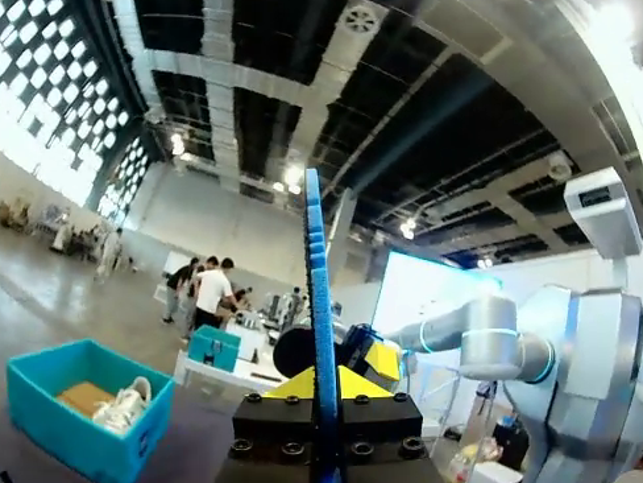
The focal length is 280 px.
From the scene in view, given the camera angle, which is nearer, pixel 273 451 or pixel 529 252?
pixel 273 451

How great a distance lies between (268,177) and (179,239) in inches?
132.75

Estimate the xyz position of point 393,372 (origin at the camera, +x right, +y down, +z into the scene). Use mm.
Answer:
(61, 112, 214)

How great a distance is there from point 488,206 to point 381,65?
4.39 metres

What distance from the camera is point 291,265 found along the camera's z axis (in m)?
8.23

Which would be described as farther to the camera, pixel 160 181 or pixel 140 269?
pixel 160 181

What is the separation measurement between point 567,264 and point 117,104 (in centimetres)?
1016.0

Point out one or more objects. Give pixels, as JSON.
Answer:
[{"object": "insole", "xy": [316, 283]}]

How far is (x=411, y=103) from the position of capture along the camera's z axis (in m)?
4.90

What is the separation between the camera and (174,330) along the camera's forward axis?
16.069 ft

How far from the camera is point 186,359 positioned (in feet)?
4.36

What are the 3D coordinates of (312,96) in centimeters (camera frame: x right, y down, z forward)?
(-20.8, -308.9, 539.5)

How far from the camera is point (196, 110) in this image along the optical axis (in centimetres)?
678.4

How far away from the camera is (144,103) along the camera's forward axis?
6.65m

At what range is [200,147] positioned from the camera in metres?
8.06

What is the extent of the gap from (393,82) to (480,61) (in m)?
1.86

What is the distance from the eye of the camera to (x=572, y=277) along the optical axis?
1698 millimetres

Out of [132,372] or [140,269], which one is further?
[140,269]
